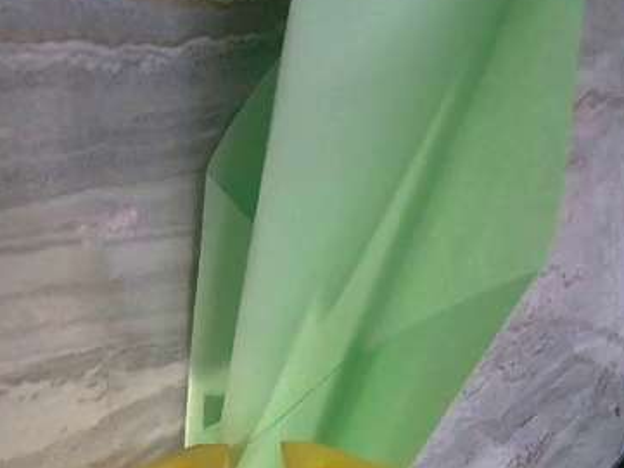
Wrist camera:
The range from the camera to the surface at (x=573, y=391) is 24cm.
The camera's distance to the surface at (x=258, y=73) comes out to 9cm.
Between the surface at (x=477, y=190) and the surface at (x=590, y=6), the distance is 5cm.
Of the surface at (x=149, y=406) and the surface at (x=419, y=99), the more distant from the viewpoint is the surface at (x=419, y=99).
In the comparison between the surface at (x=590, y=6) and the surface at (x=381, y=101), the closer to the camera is the surface at (x=381, y=101).
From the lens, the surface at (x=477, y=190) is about 14cm away.
